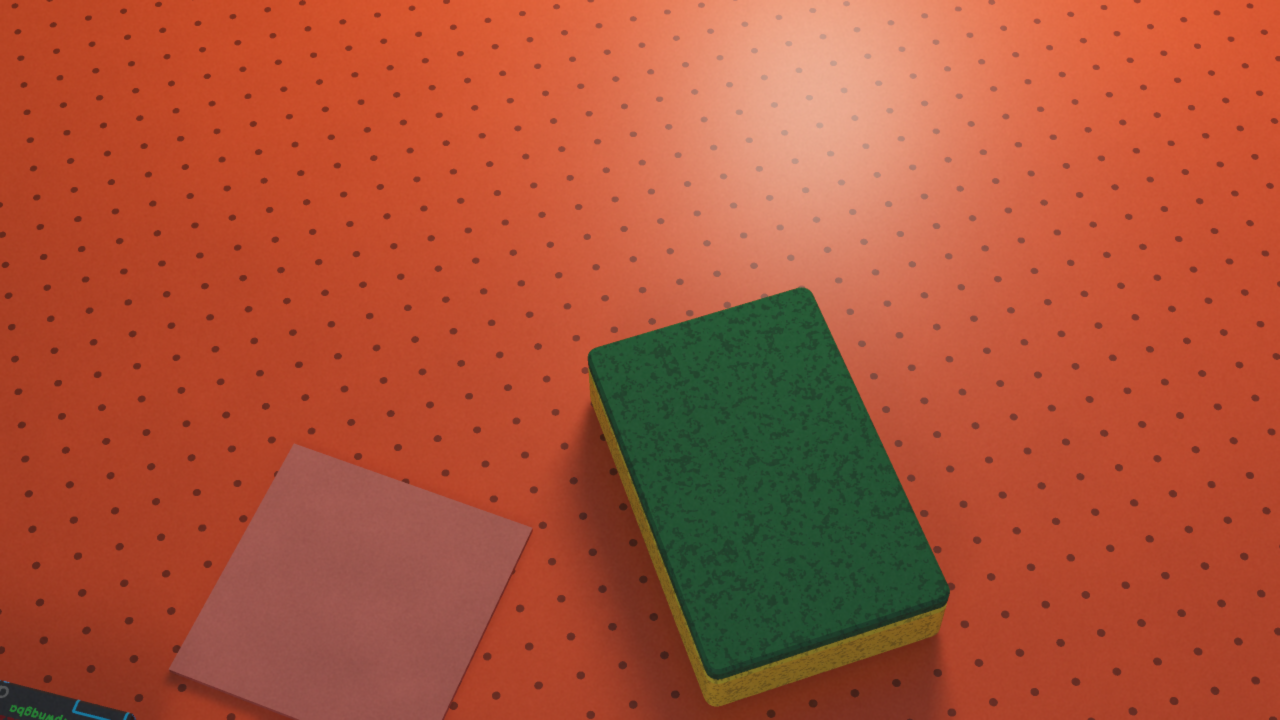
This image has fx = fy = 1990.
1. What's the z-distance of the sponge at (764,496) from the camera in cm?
approximately 57 cm
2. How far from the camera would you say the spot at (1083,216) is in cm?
approximately 65 cm
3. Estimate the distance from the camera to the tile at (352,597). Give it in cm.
approximately 58 cm
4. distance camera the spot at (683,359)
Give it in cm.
approximately 59 cm
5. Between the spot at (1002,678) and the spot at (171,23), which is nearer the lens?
the spot at (1002,678)
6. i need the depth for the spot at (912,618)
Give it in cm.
approximately 56 cm
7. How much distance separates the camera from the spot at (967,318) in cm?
approximately 63 cm
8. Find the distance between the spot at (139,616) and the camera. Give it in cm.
approximately 58 cm
